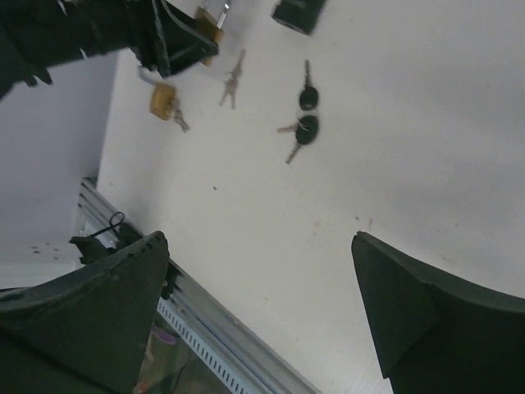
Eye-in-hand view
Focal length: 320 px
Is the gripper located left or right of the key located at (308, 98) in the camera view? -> Left
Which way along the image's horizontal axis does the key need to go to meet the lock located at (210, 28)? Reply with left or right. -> Left
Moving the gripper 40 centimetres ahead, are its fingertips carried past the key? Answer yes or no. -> Yes
